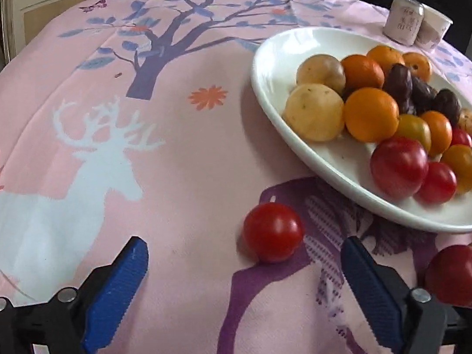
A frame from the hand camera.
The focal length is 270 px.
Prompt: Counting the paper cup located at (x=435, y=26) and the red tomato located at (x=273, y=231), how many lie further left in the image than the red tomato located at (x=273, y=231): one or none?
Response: none

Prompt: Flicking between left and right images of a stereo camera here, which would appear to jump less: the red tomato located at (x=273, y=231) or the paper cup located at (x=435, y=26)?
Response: the paper cup

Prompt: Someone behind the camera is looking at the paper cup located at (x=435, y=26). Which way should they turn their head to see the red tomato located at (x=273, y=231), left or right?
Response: left

